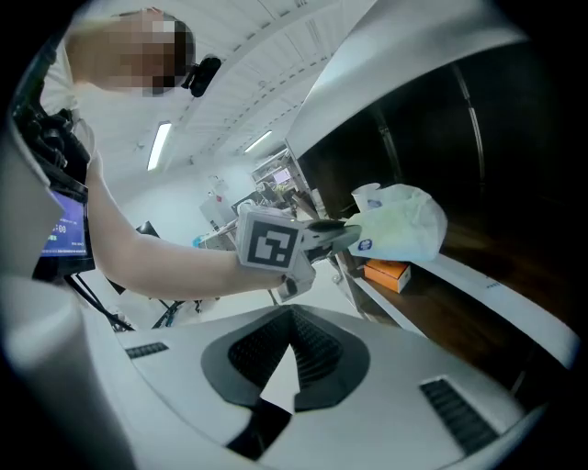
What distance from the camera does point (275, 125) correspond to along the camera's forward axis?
11.452ft

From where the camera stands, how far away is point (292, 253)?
15.3cm

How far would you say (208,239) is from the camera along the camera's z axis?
8.989ft

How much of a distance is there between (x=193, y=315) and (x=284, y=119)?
5.070m

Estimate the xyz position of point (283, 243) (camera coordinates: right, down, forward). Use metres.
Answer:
(-0.012, 0.012, 0.147)

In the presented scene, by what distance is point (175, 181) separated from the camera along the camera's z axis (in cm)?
277.1

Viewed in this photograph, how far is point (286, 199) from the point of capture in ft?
11.940

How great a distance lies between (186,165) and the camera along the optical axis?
118.58 inches

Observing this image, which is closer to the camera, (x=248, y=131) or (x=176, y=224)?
(x=176, y=224)

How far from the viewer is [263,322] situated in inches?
2.98

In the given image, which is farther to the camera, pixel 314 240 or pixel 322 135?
pixel 322 135

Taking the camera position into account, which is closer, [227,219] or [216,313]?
[216,313]

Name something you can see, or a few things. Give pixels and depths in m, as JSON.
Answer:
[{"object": "orange box", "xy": [386, 273], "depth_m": 0.428}]

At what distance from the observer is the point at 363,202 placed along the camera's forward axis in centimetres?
30.6

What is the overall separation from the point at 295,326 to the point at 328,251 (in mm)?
119

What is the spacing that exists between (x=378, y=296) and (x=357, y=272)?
14.9 centimetres

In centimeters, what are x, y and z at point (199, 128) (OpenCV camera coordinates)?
(-198.7, -218.5, 213.3)

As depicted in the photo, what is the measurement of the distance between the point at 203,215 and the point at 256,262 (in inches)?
155.85
